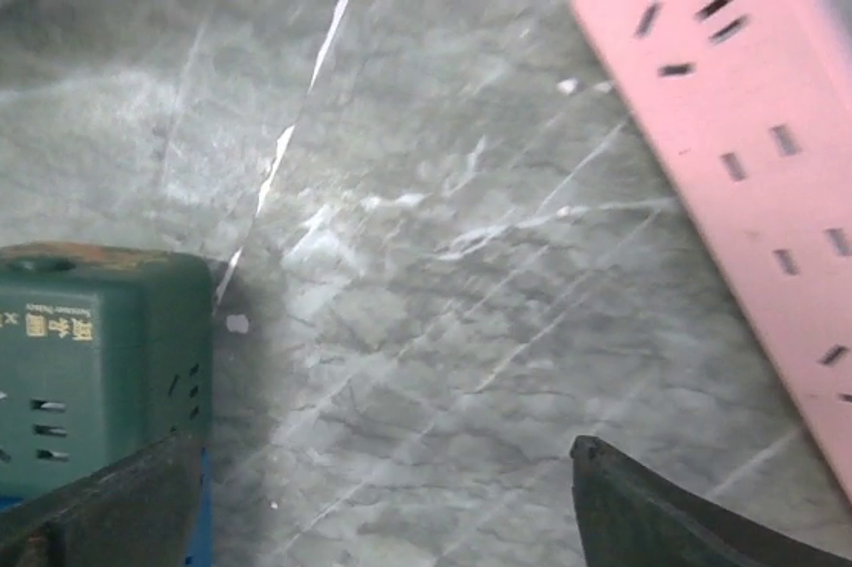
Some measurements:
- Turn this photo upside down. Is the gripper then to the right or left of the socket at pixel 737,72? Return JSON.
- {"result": "right"}
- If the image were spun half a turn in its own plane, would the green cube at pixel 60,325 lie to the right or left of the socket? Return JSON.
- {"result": "right"}
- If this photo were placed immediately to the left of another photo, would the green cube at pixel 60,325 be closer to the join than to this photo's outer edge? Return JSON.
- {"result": "no"}
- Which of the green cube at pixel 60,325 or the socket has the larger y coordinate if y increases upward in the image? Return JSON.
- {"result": "the socket"}
